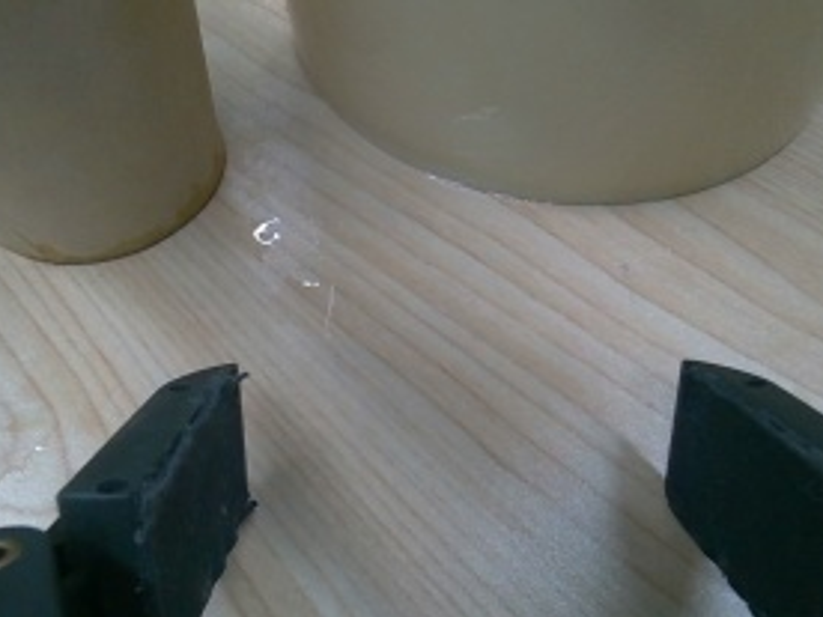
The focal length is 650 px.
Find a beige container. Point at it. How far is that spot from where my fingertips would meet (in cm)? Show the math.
Where the fingertips would meet: pixel (452, 395), depth ~ 11.2 cm
Beige container: pixel (559, 99), depth ~ 11.6 cm
Ahead = object depth - fingertip depth = 11.6 - 11.2 = 0.4 cm
Right of the fingertips ~ 1.9 cm
Down from the fingertips ~ -5.3 cm
Total distance = sqrt(ahead**2 + right**2 + down**2) = sqrt(0.4**2 + 1.9**2 + (-5.3)**2) = 5.6 cm
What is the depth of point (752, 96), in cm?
11.9
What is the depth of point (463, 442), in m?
0.110
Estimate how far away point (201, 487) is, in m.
0.073
